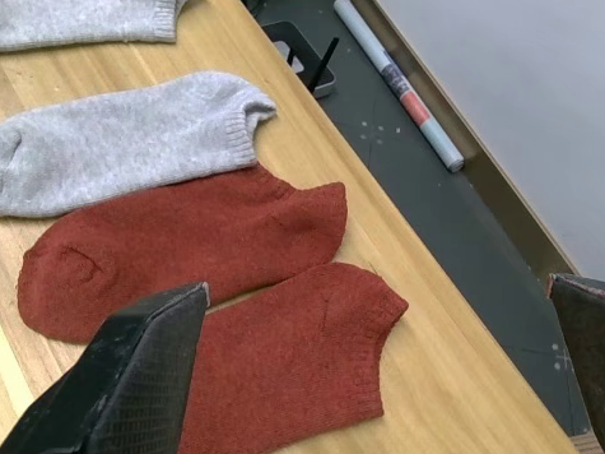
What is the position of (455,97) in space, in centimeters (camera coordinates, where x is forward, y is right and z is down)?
(122.2, 38.3, -32.4)

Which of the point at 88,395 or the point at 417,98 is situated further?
the point at 417,98

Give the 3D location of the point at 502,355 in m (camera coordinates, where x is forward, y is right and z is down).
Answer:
(0.296, 0.124, 0.080)

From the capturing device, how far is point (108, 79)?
357 mm

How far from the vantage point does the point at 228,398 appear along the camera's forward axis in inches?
10.10

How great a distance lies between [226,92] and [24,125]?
13.0cm

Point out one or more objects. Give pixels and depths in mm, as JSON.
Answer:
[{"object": "red socks", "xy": [187, 256], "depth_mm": 292}]

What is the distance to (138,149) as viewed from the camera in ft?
1.07

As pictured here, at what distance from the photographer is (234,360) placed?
0.876 feet

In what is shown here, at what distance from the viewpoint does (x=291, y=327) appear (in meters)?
0.28

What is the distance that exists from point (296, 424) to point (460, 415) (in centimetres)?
9.4

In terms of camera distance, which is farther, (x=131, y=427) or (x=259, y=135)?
(x=259, y=135)

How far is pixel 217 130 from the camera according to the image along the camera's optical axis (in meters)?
0.34

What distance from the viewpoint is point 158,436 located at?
7.7 centimetres

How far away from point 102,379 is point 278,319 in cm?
22.3

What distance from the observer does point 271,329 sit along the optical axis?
281 millimetres

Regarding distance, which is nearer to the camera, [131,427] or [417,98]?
[131,427]

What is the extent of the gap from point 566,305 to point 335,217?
227mm
